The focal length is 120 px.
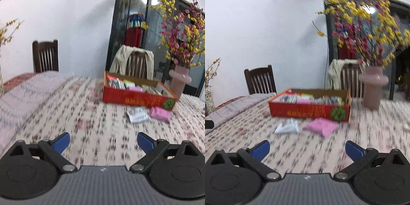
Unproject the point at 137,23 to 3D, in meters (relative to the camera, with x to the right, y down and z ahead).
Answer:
(0.429, -0.985, 1.188)

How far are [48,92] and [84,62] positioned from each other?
5.041 ft

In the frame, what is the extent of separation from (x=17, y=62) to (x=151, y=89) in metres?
0.834

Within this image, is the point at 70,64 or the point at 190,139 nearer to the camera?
the point at 190,139

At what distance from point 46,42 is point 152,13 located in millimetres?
2047

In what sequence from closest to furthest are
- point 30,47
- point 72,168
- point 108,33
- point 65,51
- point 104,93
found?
point 72,168 < point 104,93 < point 30,47 < point 65,51 < point 108,33

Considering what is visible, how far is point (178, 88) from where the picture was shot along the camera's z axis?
58.0cm

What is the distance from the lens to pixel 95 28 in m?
1.627

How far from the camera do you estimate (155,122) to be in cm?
39.0

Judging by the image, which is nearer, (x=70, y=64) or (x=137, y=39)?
(x=137, y=39)

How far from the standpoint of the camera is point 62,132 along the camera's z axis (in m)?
0.295

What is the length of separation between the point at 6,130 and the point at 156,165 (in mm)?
353

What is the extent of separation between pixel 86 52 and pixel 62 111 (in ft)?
5.407

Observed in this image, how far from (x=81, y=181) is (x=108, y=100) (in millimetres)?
416

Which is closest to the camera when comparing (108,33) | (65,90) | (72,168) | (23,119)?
(72,168)

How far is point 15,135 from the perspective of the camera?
246 millimetres

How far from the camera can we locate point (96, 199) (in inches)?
1.45

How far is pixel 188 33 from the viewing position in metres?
0.348

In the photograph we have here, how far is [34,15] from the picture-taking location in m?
0.590

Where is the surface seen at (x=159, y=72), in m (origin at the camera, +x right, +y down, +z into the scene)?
(1.224, -0.650, 2.254)

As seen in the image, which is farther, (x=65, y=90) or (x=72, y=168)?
(x=65, y=90)

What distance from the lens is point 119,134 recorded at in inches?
12.57

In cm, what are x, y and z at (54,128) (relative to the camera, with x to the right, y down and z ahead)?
(-13.4, 7.2, 30.1)
